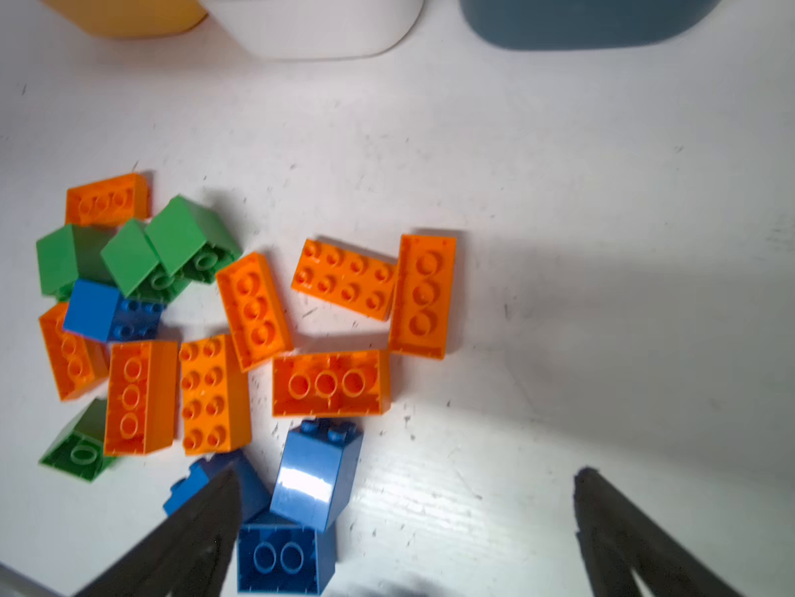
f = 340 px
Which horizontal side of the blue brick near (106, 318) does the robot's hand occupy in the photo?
right

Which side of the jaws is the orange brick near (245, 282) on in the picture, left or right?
left

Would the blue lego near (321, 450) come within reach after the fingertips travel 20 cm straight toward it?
yes

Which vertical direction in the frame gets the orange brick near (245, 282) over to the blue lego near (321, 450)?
down

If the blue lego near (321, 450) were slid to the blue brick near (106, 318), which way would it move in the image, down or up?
up

